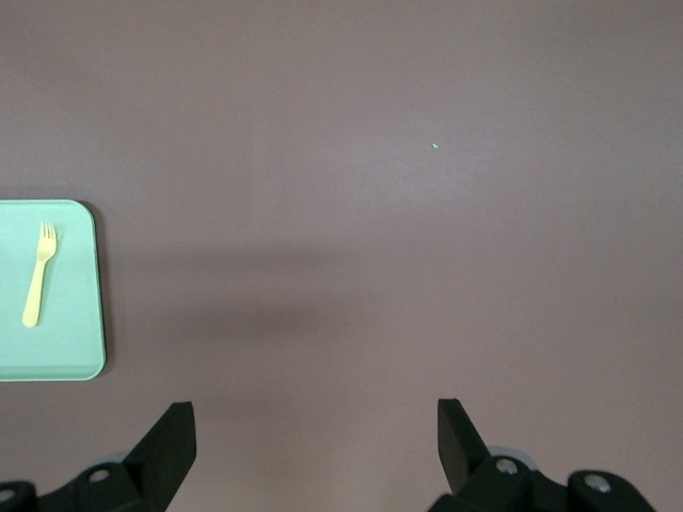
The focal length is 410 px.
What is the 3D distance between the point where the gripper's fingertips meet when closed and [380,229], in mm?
438

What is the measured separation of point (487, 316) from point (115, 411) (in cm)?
57.9

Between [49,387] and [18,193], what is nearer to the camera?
[18,193]

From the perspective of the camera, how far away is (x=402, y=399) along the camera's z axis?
62.1 cm

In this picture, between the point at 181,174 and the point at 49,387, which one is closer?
the point at 181,174

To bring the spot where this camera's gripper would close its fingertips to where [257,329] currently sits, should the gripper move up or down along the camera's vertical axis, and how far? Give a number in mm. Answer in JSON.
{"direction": "down", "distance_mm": 45}

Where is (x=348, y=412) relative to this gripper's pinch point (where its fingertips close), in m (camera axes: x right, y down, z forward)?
(0.017, 0.175, 0.461)

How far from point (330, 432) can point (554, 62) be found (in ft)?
2.026

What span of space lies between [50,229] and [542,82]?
2.352ft

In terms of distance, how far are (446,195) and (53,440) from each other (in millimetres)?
702

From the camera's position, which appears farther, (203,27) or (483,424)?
(483,424)

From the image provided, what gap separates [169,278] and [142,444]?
519mm

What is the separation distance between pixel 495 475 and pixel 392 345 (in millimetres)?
516

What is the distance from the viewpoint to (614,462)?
0.634 metres

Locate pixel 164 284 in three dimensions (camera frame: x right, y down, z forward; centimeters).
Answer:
(-26.1, 3.9, 59.8)

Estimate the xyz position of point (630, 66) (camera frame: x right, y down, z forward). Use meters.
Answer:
(0.386, -0.258, 0.552)

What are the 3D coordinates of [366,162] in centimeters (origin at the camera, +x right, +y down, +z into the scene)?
(3.1, -13.2, 57.3)

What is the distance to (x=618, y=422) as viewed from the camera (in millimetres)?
624

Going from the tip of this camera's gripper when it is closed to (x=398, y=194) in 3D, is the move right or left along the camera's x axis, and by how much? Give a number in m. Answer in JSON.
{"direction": "right", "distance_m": 0.087}

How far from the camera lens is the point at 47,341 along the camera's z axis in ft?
1.994

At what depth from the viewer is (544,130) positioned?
56.5 cm

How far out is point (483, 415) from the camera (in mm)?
624

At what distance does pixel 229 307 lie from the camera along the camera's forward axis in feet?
1.978

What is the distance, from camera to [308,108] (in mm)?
563

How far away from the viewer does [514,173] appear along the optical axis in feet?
1.880
